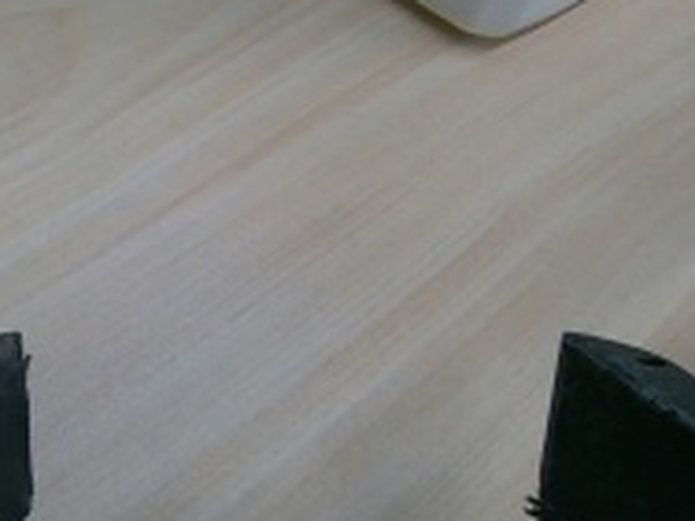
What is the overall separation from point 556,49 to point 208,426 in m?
0.145

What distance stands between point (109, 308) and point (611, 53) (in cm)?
15.5

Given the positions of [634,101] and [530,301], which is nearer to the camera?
[530,301]

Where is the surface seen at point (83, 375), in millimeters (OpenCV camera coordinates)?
(-48, 21, 139)

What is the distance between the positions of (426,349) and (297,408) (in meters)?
0.030

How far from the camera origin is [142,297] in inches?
5.96

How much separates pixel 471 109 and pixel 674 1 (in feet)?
0.285

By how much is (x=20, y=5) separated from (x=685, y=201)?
165mm

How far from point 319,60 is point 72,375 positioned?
0.341 ft

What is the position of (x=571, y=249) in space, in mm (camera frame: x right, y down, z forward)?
(48, -2, 186)

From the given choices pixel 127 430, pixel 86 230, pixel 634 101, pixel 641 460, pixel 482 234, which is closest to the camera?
pixel 641 460

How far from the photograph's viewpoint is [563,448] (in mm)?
99

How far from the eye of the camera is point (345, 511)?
137mm

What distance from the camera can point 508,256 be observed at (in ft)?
0.592

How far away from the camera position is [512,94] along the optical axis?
21.3cm

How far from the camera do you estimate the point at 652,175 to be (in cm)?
20.7

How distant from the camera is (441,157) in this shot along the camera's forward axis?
0.194 meters

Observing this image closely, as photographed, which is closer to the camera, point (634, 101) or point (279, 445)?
point (279, 445)

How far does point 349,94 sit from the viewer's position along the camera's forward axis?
199mm

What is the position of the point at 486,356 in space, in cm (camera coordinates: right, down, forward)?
(2.7, 1.9, 16.3)

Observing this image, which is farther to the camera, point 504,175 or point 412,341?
point 504,175

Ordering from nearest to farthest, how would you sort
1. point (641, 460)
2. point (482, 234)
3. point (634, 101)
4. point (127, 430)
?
point (641, 460)
point (127, 430)
point (482, 234)
point (634, 101)

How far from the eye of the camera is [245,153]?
0.180 meters
